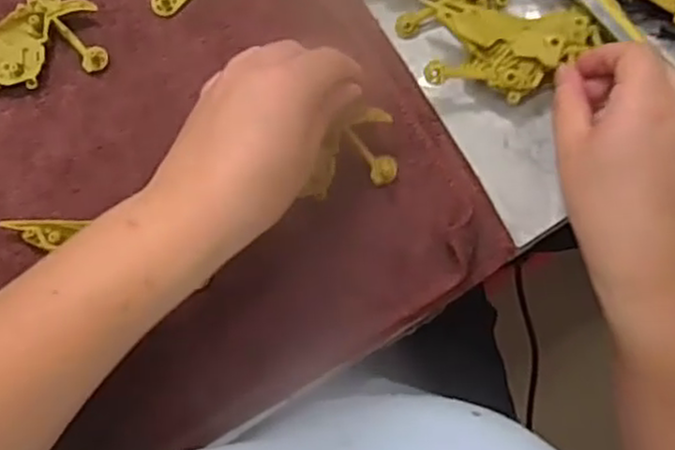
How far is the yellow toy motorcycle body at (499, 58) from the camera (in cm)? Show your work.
Opposite edges: (397, 30), (602, 42)
Physical size ~ 11.6 cm
Size in pixels = sqrt((602 - 397)**2 + (42 - 30)**2) = 205 px
Focal length ~ 730 px
Distance from the camera = focal length * physical size / size in pixels = 730 * 11.6 / 205 = 41.3 cm
